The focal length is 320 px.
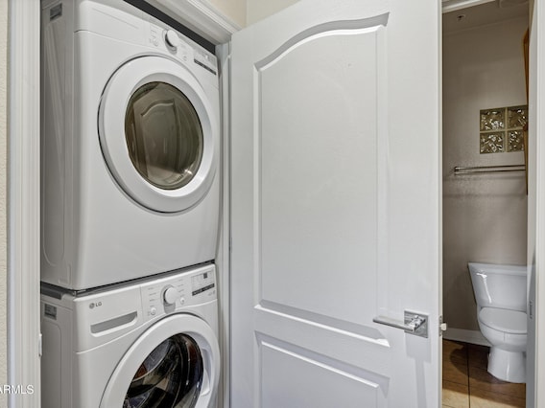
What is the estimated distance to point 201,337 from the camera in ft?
4.19

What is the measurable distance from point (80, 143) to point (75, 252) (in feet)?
1.03

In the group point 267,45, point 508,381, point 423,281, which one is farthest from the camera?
point 508,381

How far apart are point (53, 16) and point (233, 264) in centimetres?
107

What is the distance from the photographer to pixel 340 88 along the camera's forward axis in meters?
1.06

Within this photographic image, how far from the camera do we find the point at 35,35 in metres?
0.77

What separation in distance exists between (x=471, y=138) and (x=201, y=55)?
8.00 ft

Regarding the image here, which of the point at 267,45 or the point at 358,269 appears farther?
the point at 267,45

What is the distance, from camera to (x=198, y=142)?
1329mm

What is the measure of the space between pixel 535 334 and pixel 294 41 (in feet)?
3.83

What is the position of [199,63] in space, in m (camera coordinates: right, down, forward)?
(-0.29, -0.56, 1.27)

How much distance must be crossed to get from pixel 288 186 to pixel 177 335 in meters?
0.73

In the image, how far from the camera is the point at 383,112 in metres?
0.97

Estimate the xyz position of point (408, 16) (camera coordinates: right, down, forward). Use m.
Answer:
(0.39, -0.54, 0.91)

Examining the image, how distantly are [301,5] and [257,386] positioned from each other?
1.50 meters

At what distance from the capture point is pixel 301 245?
116cm

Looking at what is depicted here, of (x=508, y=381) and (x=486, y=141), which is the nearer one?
(x=508, y=381)

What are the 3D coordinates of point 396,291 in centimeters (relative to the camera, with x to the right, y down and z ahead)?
(37, 26, 95)

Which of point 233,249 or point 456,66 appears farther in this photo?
point 456,66

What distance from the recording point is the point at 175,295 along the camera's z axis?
1.17m

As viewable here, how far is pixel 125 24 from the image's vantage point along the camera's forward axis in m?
0.99

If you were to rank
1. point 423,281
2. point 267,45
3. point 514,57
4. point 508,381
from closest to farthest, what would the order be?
point 423,281
point 267,45
point 508,381
point 514,57

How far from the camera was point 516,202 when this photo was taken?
2.56 m
